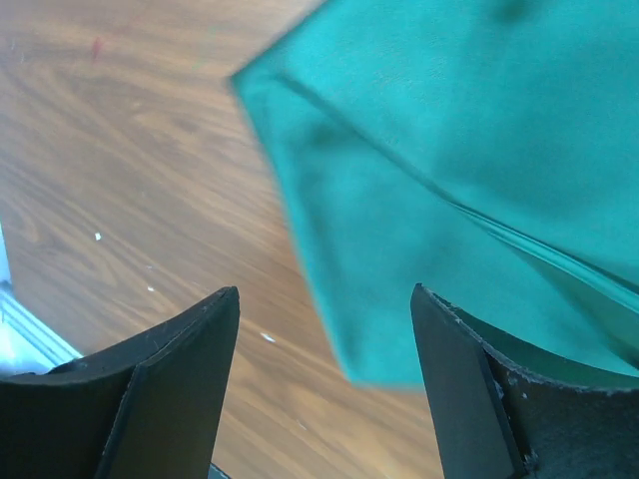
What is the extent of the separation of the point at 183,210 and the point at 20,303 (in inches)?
17.61

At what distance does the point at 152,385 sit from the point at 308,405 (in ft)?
0.942

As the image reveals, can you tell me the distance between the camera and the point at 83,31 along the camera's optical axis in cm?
32.9

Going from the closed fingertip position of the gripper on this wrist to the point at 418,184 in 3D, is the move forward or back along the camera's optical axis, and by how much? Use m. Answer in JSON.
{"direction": "forward", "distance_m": 0.076}

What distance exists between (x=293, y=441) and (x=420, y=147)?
0.295 meters

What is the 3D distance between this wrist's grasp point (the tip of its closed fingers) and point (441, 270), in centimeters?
11.1

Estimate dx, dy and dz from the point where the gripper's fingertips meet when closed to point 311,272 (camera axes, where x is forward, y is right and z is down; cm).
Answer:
(12.3, -1.0, 0.1)

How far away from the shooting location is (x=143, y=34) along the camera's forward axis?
296 millimetres

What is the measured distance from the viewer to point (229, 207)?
310mm

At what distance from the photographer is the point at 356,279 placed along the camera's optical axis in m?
0.259

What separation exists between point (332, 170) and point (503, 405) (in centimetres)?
19.4

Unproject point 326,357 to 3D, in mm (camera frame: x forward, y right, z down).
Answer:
(310, 0, 88)

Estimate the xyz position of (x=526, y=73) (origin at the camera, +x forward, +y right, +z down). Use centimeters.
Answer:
(18.3, 9.4, -8.1)

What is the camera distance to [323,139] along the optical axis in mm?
243

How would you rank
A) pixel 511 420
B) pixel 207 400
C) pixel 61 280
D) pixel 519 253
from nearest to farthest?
pixel 511 420
pixel 207 400
pixel 519 253
pixel 61 280

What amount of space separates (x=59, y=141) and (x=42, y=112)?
34 millimetres

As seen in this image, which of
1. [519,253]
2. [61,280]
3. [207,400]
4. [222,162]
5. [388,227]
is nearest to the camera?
[207,400]

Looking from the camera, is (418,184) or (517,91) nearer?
(517,91)

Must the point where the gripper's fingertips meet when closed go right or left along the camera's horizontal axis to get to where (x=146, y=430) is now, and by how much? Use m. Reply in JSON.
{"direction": "left", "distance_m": 0.033}

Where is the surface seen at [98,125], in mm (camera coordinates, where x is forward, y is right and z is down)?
(359, -212, -111)

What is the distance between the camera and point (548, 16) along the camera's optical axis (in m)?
0.171

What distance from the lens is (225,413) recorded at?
0.411 m

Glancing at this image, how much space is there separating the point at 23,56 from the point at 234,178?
10.95 inches

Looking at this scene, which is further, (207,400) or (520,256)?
(520,256)

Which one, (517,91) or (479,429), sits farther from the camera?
(517,91)

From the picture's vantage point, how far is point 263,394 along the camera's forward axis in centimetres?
36.7

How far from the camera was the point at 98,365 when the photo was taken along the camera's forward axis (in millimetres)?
75
